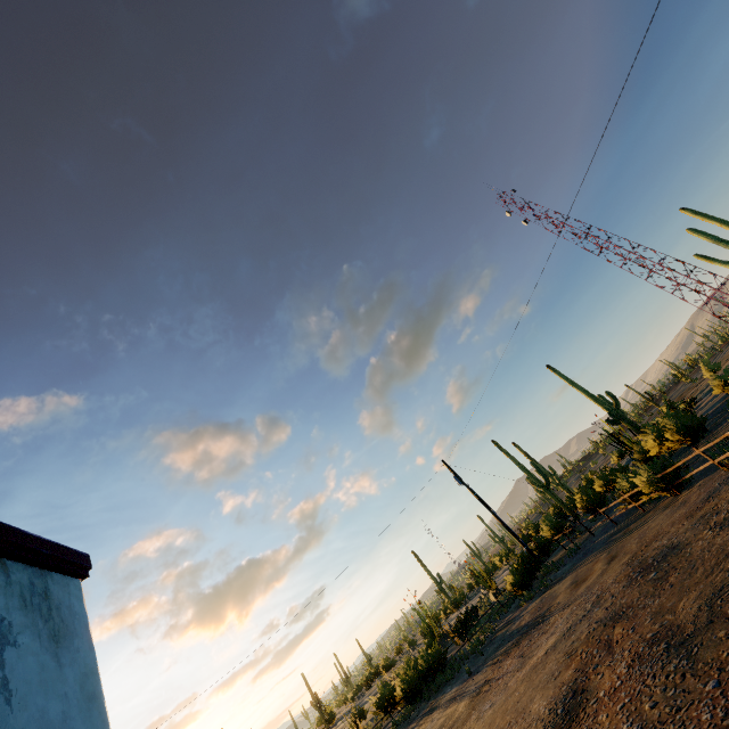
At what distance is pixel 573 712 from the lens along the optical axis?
6035mm

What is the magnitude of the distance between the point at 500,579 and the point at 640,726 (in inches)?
1745

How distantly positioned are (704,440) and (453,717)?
54.7 ft

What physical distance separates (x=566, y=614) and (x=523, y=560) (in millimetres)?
13394

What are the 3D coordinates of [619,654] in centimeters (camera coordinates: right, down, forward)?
(447, 509, 640)

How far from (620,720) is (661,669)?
0.89 metres

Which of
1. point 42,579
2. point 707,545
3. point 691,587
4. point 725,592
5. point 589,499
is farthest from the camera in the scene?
point 589,499

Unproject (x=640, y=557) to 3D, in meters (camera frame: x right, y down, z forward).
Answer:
(7.86, 5.50, 10.38)

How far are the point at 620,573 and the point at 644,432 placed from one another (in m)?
19.4

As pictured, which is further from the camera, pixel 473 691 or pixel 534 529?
pixel 534 529

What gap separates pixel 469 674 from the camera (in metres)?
15.0

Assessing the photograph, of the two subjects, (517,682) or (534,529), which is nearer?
(517,682)

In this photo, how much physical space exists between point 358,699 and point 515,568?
196 ft

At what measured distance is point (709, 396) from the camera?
33094 mm

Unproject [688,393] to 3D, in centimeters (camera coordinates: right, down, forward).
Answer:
(6323, 567, 7112)

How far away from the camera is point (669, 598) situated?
22.1 feet

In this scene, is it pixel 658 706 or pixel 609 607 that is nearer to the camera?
pixel 658 706

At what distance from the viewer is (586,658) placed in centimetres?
734

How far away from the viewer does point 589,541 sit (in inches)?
757

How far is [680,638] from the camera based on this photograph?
530 cm

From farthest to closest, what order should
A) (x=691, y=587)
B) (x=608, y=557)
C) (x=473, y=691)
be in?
1. (x=608, y=557)
2. (x=473, y=691)
3. (x=691, y=587)

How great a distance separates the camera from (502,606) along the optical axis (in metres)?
21.0

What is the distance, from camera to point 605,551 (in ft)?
49.1
